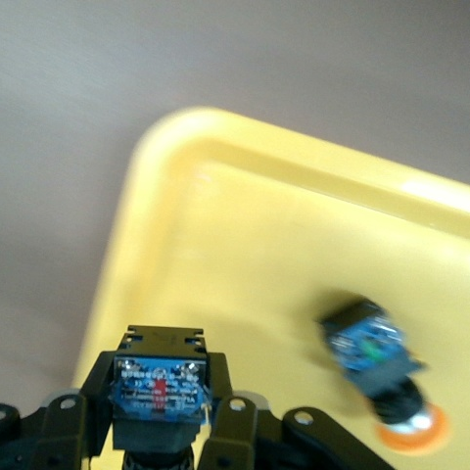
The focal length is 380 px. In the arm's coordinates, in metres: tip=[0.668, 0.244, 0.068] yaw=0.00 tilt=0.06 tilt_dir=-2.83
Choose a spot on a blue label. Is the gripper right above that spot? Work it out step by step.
Blue label: at (158, 377)
Going straight down, the gripper lands at: (164, 374)
Offset right in the image ≈ 0.002 m
Offset up in the image ≈ 0.016 m
Image right, in the arm's axes = (cos(yaw), sin(yaw)) = (cos(0.00), sin(0.00)) = (1.000, 0.000)
Image up, in the arm's axes = (-sin(yaw), cos(yaw)) = (0.000, 1.000)
Move = offset right * image right + offset up * image up = 0.002 * (1.000, 0.000) + 0.016 * (0.000, 1.000) = (0.002, 0.016) m
Target = tip + move = (0.668, 0.244) + (0.002, 0.016) = (0.670, 0.260) m
Distance to move = sqrt(0.002^2 + 0.016^2) = 0.016 m
Lined up (within 0.02 m)? 0.016 < 0.02, so yes
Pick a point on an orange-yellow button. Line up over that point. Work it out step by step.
Orange-yellow button: at (424, 438)
Going straight down, the gripper lands at: (164, 374)
Offset right in the image ≈ 0.140 m
Offset up in the image ≈ -0.062 m
Image right, in the arm's axes = (cos(yaw), sin(yaw)) = (cos(0.00), sin(0.00)) = (1.000, 0.000)
Image up, in the arm's axes = (-sin(yaw), cos(yaw)) = (0.000, 1.000)
Move = offset right * image right + offset up * image up = 0.140 * (1.000, 0.000) + (-0.062) * (0.000, 1.000) = (0.140, -0.062) m
Target = tip + move = (0.668, 0.244) + (0.140, -0.062) = (0.808, 0.182) m
Distance to move = sqrt(0.140^2 + (-0.062)^2) = 0.153 m
Lined up already (within 0.02 m)? 0.153 >= 0.02, so no
